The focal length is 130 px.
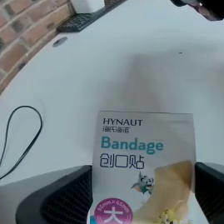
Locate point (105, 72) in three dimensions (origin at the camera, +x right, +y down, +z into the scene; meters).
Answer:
(-0.015, -0.081, 0.257)

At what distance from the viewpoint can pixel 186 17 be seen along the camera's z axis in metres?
0.30

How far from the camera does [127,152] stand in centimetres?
10.0

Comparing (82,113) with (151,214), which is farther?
(82,113)

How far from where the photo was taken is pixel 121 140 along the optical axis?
0.10 meters

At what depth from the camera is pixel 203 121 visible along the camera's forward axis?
6.02 inches

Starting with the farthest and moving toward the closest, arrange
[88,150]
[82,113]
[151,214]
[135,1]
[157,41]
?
[135,1] → [157,41] → [82,113] → [88,150] → [151,214]

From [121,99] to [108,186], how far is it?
0.14 metres

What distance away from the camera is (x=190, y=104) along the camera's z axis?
0.17 m

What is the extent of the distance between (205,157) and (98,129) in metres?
0.14

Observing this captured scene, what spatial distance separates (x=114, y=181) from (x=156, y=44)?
0.950ft

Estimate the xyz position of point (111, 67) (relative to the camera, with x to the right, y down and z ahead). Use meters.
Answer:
(-0.004, -0.093, 0.260)

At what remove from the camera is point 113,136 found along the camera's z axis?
0.348ft

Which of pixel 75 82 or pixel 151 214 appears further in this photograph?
pixel 75 82

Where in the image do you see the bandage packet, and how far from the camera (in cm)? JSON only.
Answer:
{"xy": [144, 171], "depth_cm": 9.4}

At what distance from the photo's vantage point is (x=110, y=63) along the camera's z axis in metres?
0.27

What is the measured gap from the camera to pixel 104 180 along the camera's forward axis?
0.10 m

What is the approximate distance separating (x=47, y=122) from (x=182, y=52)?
31.3 cm
